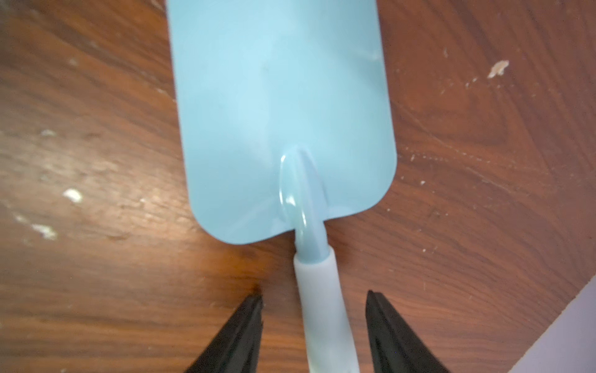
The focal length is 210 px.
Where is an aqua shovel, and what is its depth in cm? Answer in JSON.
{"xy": [277, 112], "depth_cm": 6.8}
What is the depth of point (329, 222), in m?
0.096
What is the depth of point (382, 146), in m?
0.082
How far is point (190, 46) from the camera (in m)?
0.061
